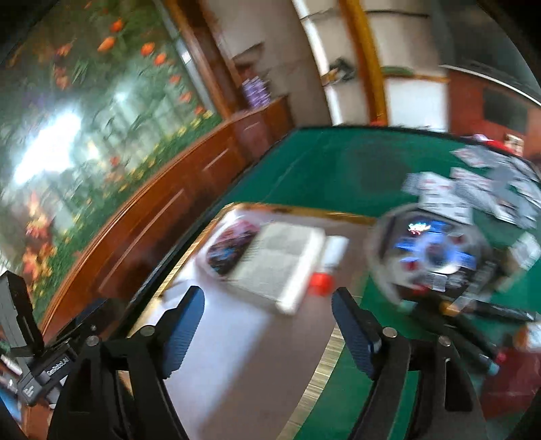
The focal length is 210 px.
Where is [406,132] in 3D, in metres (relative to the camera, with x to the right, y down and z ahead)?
(0.362, -0.264, 0.402)

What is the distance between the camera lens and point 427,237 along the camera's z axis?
20.6cm

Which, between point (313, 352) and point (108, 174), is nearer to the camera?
point (313, 352)

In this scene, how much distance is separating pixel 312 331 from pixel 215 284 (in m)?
0.14

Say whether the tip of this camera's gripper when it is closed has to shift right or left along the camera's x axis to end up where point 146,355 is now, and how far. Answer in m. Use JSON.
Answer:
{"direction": "left", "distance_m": 0.045}

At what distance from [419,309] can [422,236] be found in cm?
10.3

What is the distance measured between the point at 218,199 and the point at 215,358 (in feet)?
1.02

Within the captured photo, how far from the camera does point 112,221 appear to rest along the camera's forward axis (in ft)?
2.40

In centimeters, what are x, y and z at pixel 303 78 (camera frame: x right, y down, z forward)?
(27.5, -118.9, 124.5)

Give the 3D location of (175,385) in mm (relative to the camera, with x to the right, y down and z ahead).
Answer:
(-106, 177, 177)

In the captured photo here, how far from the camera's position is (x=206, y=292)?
264 millimetres

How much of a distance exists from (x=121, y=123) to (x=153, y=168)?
1.005 feet

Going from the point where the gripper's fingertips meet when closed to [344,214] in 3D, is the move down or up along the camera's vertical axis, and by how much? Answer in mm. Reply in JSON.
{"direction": "up", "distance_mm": 59}

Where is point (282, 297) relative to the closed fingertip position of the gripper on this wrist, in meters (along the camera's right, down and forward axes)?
(0.012, 0.021, 0.050)

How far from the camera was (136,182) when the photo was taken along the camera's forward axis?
837 mm

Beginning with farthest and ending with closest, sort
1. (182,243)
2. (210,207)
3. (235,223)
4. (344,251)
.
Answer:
(210,207), (182,243), (235,223), (344,251)

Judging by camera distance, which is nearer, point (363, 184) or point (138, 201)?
point (363, 184)

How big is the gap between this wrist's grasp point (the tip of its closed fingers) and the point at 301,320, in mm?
92

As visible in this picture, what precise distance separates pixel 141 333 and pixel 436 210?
0.34m

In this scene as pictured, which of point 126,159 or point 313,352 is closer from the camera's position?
point 313,352

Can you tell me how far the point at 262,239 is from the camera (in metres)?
0.24

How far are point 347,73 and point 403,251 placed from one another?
4.424ft

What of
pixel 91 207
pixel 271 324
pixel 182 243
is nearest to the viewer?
pixel 271 324

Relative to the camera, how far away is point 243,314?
0.23 meters

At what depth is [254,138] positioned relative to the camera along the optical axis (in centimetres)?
133.6

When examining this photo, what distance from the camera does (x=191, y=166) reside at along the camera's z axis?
103.8 cm

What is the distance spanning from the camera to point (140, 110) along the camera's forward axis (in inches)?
31.23
